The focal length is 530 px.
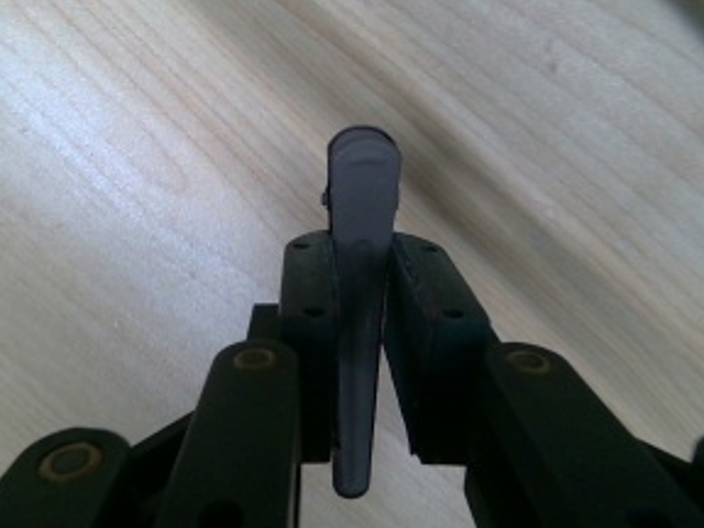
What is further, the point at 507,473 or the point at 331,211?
the point at 331,211

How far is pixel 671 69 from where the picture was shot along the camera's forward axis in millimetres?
129

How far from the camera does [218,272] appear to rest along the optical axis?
0.135 m

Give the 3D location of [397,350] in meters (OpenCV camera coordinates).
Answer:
(0.008, 0.015, 0.092)

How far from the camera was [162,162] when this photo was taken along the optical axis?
0.421ft

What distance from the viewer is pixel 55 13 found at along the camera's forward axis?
0.393 feet

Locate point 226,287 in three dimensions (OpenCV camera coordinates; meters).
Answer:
(-0.033, 0.006, 0.136)

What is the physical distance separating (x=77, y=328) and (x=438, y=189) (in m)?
0.101

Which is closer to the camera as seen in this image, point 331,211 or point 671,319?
point 331,211

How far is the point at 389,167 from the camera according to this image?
0.289 ft

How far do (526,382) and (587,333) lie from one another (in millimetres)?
84

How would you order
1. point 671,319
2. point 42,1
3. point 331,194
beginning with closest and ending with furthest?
point 331,194
point 42,1
point 671,319

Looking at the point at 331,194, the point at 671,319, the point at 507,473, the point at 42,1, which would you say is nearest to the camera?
the point at 507,473

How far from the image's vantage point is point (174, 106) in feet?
0.412

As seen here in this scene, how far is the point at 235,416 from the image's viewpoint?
6.0cm

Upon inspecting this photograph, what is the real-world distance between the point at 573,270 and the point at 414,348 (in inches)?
2.92

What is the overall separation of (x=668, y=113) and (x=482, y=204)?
0.158ft

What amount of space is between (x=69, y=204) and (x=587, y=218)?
5.12 inches

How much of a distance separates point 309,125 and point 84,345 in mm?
83

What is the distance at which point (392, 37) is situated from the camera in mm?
124

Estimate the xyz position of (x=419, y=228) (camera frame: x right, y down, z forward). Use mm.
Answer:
(17, -9, 135)

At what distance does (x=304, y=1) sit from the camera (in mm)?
122

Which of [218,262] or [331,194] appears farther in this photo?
[218,262]
